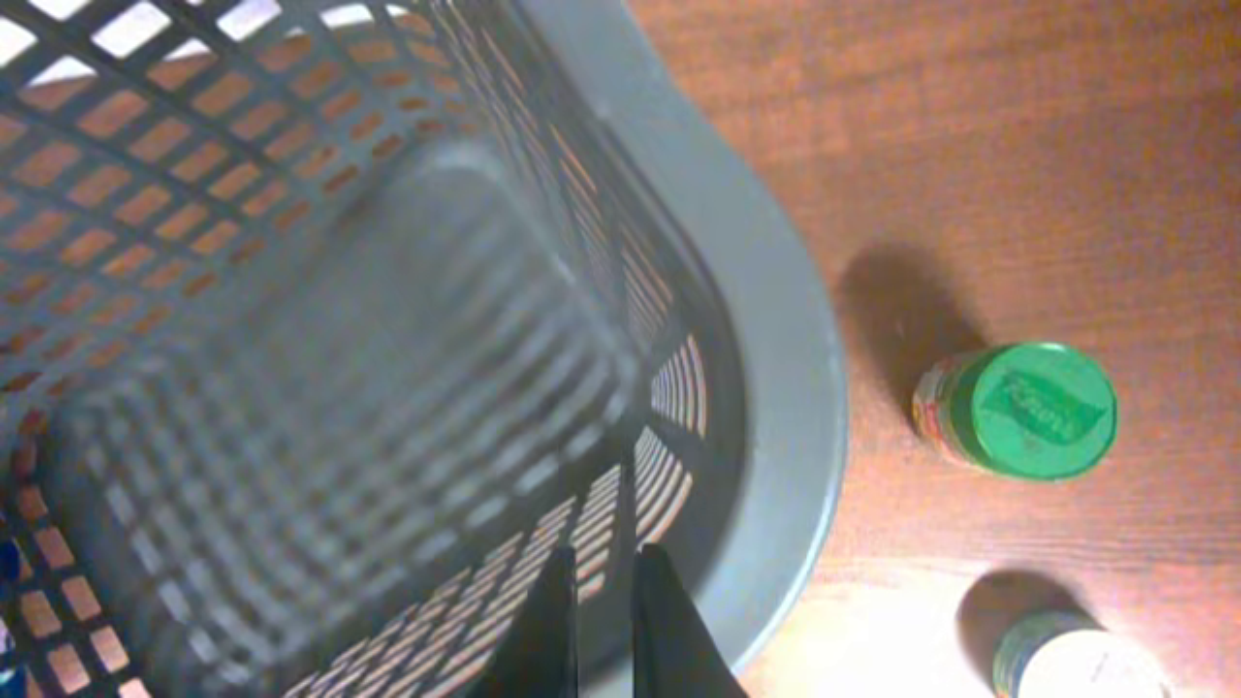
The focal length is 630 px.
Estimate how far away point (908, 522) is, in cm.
37.6
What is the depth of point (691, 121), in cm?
12.0
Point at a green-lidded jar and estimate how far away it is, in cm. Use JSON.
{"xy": [1015, 404], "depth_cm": 29.5}
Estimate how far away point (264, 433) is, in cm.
39.3
